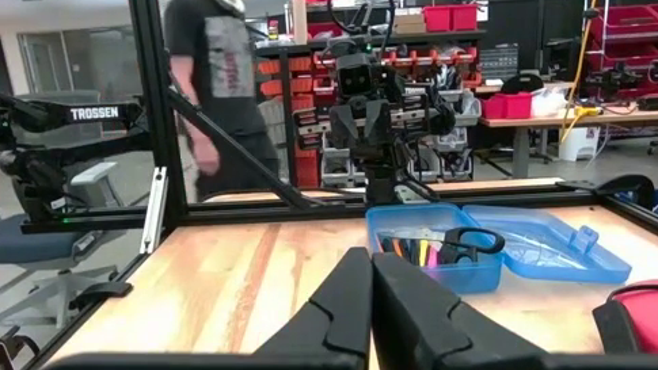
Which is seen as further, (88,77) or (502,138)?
(88,77)

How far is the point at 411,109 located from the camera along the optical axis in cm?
60.4

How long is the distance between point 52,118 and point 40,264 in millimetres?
1408

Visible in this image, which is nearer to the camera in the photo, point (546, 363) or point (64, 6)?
point (546, 363)

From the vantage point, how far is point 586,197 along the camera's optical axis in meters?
0.732

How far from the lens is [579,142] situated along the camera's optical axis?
386.2 centimetres

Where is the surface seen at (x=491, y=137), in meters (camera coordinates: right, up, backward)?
(0.921, 0.269, -2.482)

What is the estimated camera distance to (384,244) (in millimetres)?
605

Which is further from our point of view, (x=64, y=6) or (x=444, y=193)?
(x=64, y=6)

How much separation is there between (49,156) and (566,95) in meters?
2.332

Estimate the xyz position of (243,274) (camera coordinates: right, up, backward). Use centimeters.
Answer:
(-11.1, -11.6, -56.5)

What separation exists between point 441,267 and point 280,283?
0.194 meters

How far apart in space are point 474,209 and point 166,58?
547mm

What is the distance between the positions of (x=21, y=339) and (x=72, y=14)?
214.92 inches

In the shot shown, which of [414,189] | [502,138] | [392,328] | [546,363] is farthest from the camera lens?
[502,138]

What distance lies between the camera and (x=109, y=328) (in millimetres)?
458

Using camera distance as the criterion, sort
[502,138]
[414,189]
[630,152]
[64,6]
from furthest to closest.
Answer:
[64,6] → [630,152] → [502,138] → [414,189]

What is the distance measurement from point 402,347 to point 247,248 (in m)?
0.592

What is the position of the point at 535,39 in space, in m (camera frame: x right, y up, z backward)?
(2.090, 1.472, -4.433)

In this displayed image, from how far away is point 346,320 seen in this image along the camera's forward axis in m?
0.067

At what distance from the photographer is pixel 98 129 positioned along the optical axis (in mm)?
802

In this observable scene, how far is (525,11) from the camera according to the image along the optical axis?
14.423ft

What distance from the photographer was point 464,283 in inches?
18.77
